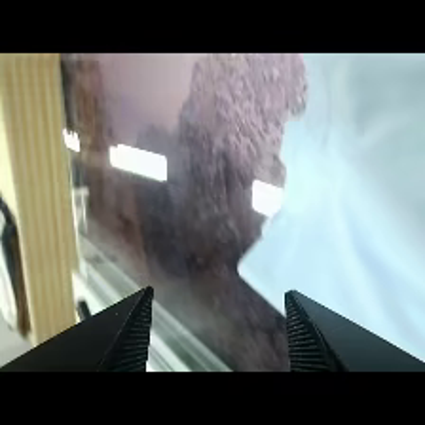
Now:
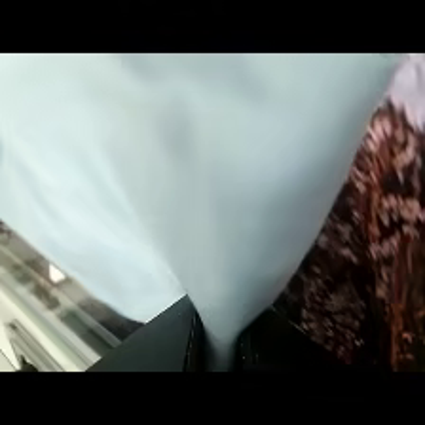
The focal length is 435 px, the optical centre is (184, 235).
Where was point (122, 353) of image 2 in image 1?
on the gripper
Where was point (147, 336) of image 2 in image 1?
on the gripper
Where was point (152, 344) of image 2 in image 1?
on the gripper
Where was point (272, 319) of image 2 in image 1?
on the gripper
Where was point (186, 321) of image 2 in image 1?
on the gripper
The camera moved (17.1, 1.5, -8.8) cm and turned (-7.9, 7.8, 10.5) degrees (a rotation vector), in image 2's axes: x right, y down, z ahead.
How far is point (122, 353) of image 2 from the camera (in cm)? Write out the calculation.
Same point in image 1: it moves with the camera, so can't triangulate
Estimated depth ~ 11.0 cm
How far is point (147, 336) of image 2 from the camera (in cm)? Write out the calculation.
Same point in image 1: it moves with the camera, so can't triangulate
Estimated depth ~ 11.8 cm
